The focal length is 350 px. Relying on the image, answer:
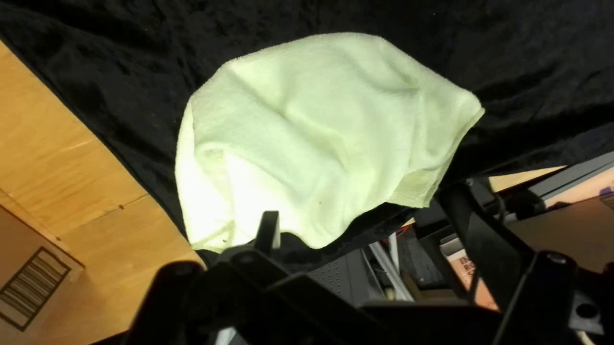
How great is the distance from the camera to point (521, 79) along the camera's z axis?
282mm

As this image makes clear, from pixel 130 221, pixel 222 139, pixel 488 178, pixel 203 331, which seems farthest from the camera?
pixel 130 221

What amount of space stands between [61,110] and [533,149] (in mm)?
400

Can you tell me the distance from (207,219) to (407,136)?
18.8cm

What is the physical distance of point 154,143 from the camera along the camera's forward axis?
1.005 ft

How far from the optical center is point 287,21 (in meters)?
0.26

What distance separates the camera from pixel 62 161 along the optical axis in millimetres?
321

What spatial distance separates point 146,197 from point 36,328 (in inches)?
5.90

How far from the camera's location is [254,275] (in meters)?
0.10

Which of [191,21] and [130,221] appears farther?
[130,221]

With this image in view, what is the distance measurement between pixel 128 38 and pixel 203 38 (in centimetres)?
5.6

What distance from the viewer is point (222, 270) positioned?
113 mm

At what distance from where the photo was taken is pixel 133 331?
0.272 ft

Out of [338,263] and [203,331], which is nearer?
[203,331]

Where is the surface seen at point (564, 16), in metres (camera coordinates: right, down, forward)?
(0.188, -0.117, 0.260)

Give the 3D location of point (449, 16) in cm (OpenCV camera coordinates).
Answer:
(10.4, -11.7, 25.9)

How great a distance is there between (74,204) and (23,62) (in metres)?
0.14

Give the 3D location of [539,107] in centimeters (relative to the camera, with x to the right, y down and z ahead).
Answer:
(19.2, -5.6, 29.3)

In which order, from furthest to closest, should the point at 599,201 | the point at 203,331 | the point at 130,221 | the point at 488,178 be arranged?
the point at 599,201 > the point at 130,221 > the point at 488,178 > the point at 203,331

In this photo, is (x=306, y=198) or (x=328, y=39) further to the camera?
(x=306, y=198)

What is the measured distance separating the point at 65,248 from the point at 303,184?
281 mm

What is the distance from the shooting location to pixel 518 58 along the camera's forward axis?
27.4cm

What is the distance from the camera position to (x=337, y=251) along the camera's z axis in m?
0.36
